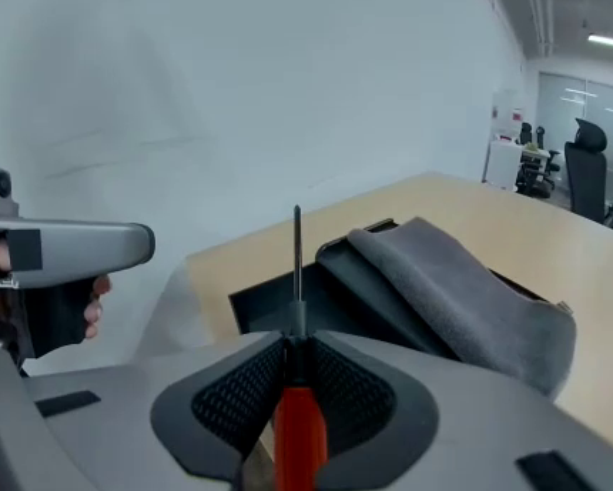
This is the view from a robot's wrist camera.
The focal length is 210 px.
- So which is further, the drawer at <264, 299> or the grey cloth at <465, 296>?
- The drawer
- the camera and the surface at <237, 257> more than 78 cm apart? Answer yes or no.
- No
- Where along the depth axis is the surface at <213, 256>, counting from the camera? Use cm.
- 42.0 cm
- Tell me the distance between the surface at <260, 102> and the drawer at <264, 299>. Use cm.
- 37.8 cm
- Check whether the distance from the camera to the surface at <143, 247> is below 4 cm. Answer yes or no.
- No
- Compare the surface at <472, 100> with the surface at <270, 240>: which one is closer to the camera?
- The surface at <270, 240>
